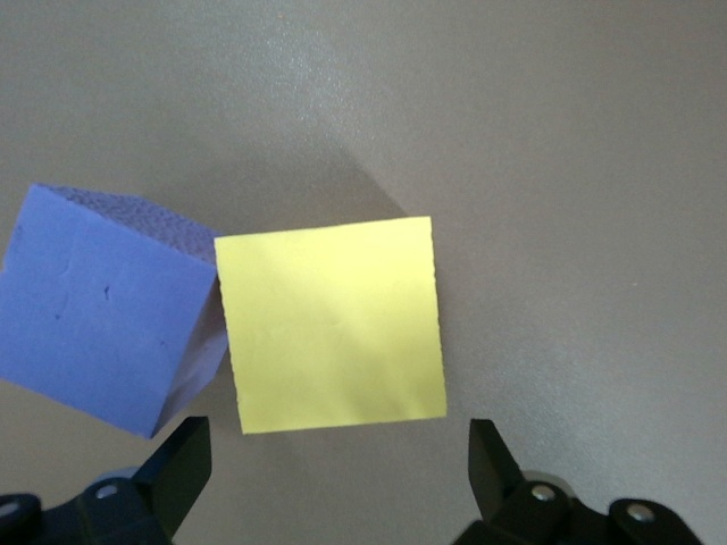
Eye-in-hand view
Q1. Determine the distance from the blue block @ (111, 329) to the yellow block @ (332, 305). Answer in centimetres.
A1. 6.7

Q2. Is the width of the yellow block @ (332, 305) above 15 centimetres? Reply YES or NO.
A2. NO

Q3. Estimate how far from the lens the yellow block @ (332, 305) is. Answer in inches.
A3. 5.0

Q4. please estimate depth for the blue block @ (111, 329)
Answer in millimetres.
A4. 131

